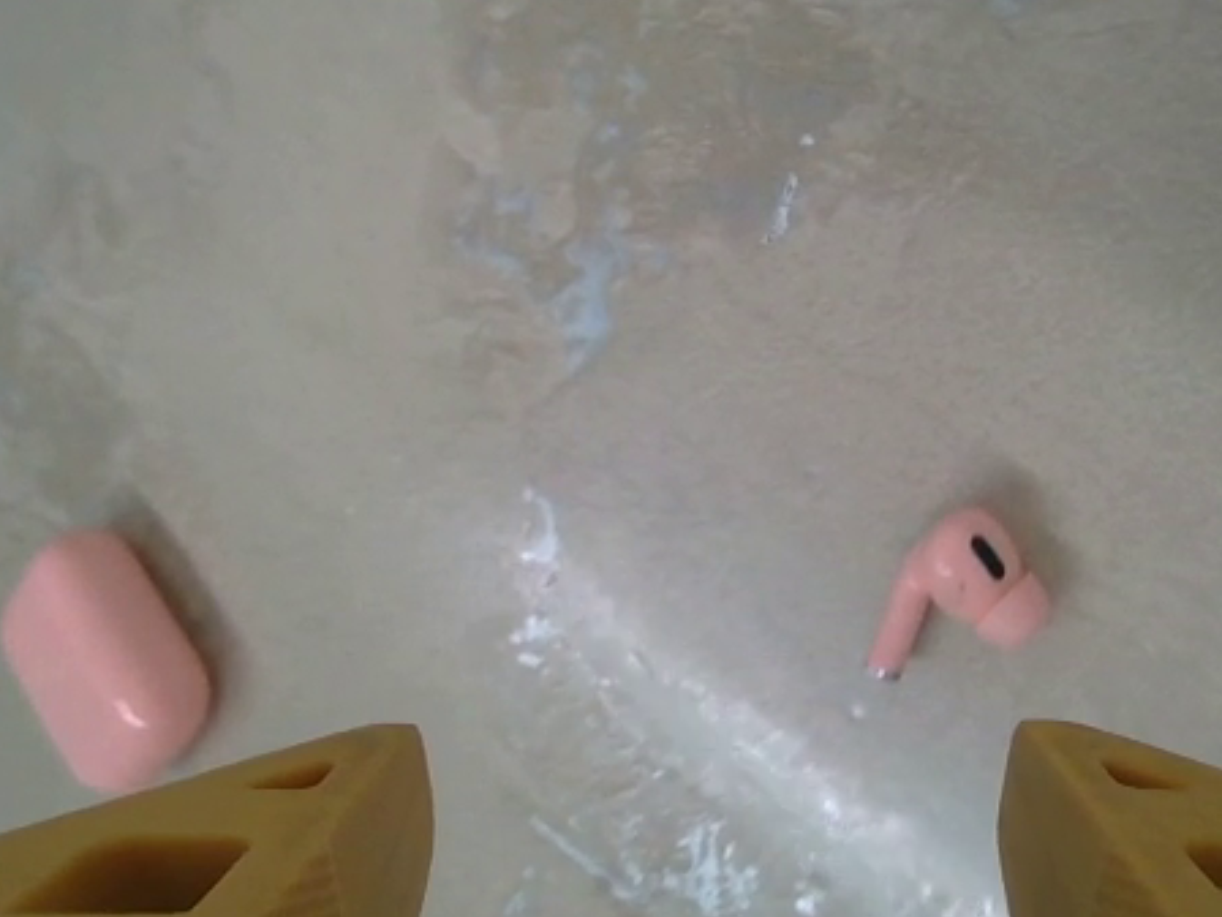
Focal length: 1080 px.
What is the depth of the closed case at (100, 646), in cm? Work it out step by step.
True span ≈ 5.8 cm
Edges: (44, 551), (170, 764)
Apparent span = √((170 − 44)² + (764 − 551)²) = 247 px
Distance from the camera = focal length × true span / apparent span = 1080 × 5.8 / 247 = 25.4 cm
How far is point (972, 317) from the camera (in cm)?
16.9
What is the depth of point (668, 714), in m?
0.20
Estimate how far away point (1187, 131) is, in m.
0.15
